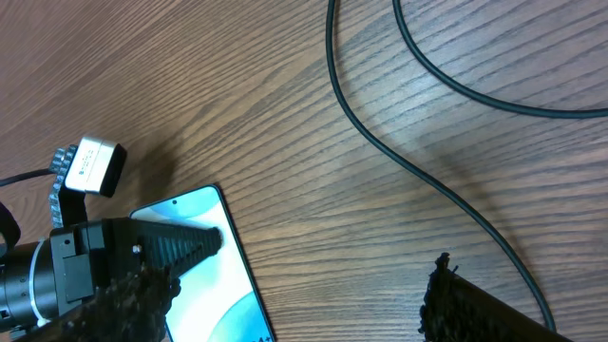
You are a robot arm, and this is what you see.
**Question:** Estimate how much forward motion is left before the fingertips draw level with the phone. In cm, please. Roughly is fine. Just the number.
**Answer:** 13

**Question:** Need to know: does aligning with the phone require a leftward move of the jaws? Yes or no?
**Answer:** yes

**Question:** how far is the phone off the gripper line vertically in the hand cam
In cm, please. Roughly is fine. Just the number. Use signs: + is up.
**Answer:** -16

